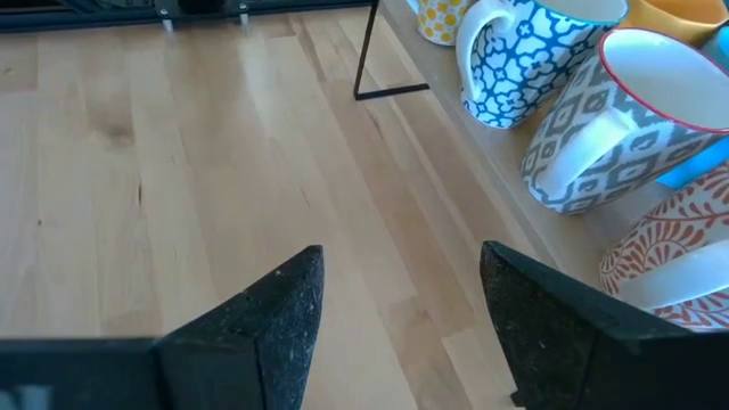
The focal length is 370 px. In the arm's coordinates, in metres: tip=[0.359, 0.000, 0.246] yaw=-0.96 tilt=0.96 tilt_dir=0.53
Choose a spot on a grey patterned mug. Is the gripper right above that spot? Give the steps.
Grey patterned mug: at (627, 125)
Where the gripper would land: (339, 390)
Gap right in the image ~ 0.131 m
Gap up in the image ~ 0.099 m
Image right, in the arm's axes = (cos(yaw), sin(yaw)) = (cos(-0.96), sin(-0.96)) = (0.574, -0.819)
Image up, in the arm's axes = (-sin(yaw), cos(yaw)) = (0.819, 0.574)
Move = gap right * image right + gap up * image up = 0.131 * (0.574, -0.819) + 0.099 * (0.819, 0.574) = (0.156, -0.050) m
Goal = tip + move = (0.359, 0.000) + (0.156, -0.050) = (0.515, -0.050) m
Distance to move = sqrt(0.156**2 + (-0.050)**2) = 0.164 m
Lined up (within 0.02 m)? 0.164 >= 0.02, so no
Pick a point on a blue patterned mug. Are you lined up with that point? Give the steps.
Blue patterned mug: at (524, 57)
Where the gripper would land: (339, 390)
Gap right in the image ~ 0.102 m
Gap up in the image ~ 0.177 m
Image right, in the arm's axes = (cos(yaw), sin(yaw)) = (cos(-0.96), sin(-0.96)) = (0.574, -0.819)
Image up, in the arm's axes = (-sin(yaw), cos(yaw)) = (0.819, 0.574)
Move = gap right * image right + gap up * image up = 0.102 * (0.574, -0.819) + 0.177 * (0.819, 0.574) = (0.204, 0.018) m
Goal = tip + move = (0.359, 0.000) + (0.204, 0.018) = (0.563, 0.018) m
Distance to move = sqrt(0.204**2 + 0.018**2) = 0.205 m
Lined up (within 0.02 m)? 0.205 >= 0.02, so no
